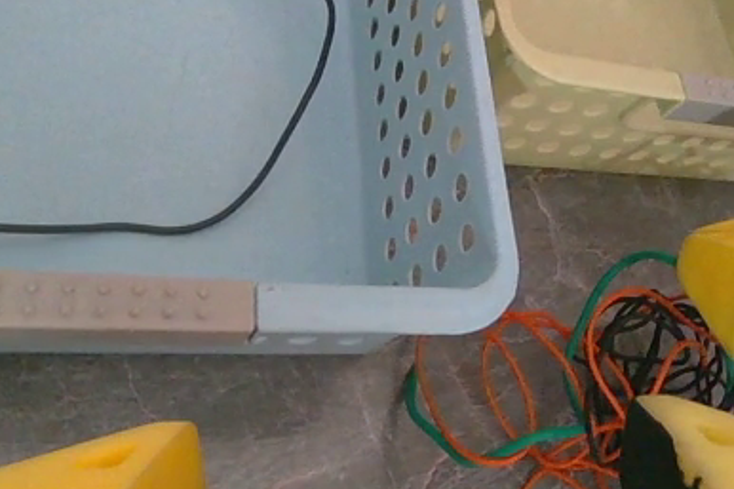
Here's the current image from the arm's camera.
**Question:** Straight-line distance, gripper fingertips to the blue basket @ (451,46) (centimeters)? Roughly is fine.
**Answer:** 15

